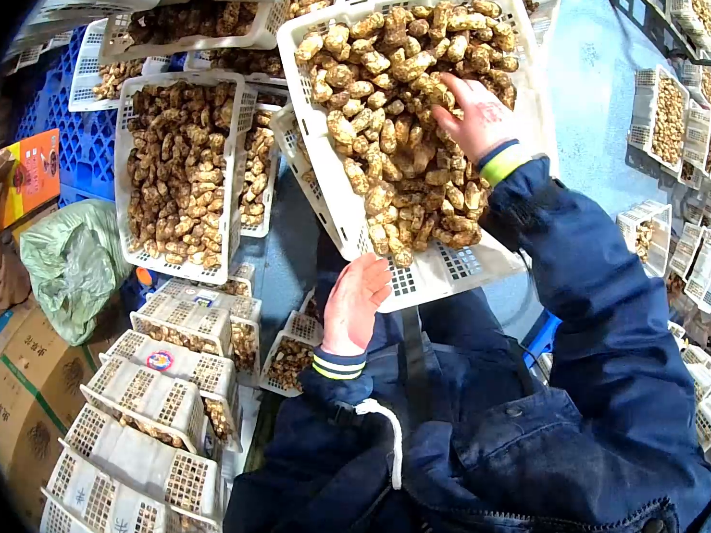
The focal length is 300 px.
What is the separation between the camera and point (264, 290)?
1.242 metres

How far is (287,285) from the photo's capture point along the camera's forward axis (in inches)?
47.85

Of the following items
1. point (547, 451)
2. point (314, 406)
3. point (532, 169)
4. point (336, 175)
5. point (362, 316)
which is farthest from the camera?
point (336, 175)

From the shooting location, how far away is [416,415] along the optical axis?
0.358 meters

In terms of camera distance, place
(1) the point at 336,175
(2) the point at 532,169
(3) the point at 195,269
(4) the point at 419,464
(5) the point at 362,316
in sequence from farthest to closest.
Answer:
(3) the point at 195,269, (1) the point at 336,175, (5) the point at 362,316, (2) the point at 532,169, (4) the point at 419,464

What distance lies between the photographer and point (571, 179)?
3.169 feet

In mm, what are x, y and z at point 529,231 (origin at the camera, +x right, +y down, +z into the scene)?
(190, -40, 285)

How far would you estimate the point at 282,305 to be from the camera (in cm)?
126.4

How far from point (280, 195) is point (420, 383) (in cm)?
84.1

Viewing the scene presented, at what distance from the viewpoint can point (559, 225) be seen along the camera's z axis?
24.4 centimetres

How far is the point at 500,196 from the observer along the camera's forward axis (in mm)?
291

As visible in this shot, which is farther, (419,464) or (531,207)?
(531,207)

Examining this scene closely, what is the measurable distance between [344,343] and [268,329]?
1096mm

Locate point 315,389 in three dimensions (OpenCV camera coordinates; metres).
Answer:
(-0.054, 0.153, 0.345)

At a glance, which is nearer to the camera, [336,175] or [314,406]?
[314,406]

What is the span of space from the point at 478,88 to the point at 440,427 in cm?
38.6

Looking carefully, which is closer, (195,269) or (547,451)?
(547,451)

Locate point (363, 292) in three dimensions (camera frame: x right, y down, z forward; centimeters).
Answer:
(1.1, 3.8, 43.6)

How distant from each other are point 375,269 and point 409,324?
126 mm

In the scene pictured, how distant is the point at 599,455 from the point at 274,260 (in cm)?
116.8

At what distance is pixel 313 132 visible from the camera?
0.374 meters

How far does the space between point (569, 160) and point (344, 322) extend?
115.4cm

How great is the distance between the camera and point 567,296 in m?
0.255
